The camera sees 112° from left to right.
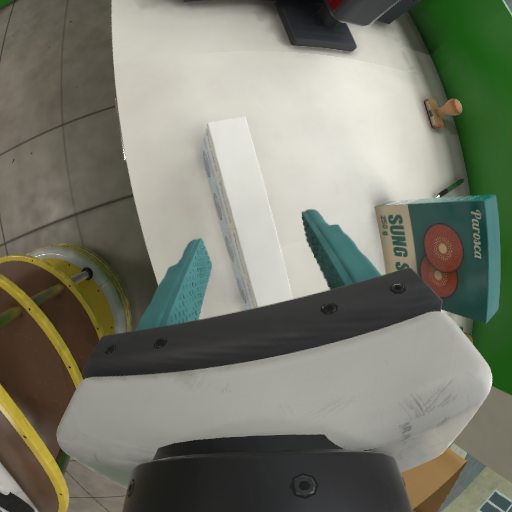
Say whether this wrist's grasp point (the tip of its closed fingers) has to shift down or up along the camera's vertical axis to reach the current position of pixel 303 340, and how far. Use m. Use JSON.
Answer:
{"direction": "down", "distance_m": 0.032}

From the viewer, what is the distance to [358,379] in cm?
4.5

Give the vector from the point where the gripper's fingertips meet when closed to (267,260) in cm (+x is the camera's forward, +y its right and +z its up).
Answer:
(4.1, 1.1, -1.6)

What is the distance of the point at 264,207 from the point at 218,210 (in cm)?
7.1

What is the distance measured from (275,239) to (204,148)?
119 mm

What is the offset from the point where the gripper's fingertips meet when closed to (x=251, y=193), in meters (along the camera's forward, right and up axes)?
(0.031, -0.003, 0.041)

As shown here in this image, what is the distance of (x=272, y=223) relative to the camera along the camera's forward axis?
0.225 meters

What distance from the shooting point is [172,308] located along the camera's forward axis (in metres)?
0.111

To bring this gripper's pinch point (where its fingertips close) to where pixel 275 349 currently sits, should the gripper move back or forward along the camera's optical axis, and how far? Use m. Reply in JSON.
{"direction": "back", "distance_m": 0.125}

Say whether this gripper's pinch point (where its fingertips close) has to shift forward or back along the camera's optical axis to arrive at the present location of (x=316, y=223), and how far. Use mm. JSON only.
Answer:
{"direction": "back", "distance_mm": 36}

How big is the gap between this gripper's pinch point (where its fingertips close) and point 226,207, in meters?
0.056

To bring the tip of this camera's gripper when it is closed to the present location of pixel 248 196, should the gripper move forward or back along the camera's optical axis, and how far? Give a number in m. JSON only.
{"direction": "forward", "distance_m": 0.031}

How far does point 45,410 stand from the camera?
395 millimetres

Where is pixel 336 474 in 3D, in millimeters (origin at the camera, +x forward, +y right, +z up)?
(28, 12, -32)

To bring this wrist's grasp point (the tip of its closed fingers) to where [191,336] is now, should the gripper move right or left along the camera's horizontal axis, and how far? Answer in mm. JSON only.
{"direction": "left", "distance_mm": 18}

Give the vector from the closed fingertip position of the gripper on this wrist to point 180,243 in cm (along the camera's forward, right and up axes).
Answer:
(10.1, -8.5, 0.2)

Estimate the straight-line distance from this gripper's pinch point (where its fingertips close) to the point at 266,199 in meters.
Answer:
0.052

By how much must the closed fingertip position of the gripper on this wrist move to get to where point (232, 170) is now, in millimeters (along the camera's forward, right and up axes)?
(25, -19, 60)

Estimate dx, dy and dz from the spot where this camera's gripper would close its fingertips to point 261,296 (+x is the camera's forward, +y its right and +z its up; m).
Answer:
(0.043, 0.006, -0.047)

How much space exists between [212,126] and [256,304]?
160 millimetres
